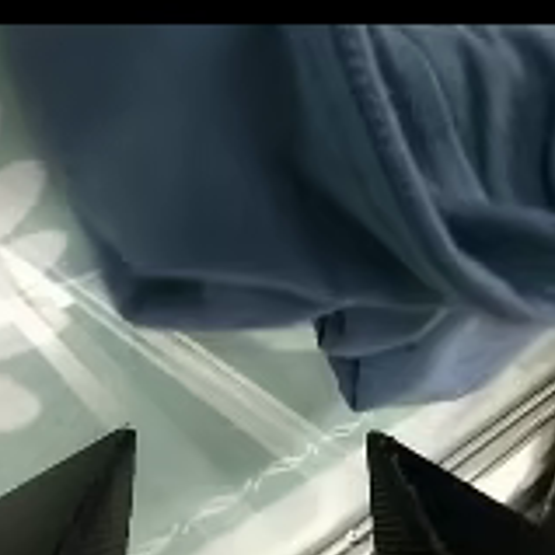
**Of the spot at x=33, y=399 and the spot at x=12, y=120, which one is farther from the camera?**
Between the spot at x=12, y=120 and the spot at x=33, y=399, the more distant from the lens is the spot at x=33, y=399.

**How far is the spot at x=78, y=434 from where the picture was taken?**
The z-distance from the camera to the spot at x=78, y=434 is 23.4 cm.

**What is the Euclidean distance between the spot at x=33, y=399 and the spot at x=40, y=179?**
The segment joining the spot at x=33, y=399 and the spot at x=40, y=179 has a length of 6.0 cm.

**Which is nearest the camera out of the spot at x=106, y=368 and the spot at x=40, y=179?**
Of the two, the spot at x=106, y=368 and the spot at x=40, y=179, the one nearest the camera is the spot at x=40, y=179.

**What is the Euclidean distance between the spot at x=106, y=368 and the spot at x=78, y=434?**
From the spot at x=106, y=368 to the spot at x=78, y=434 it is 2.1 cm.

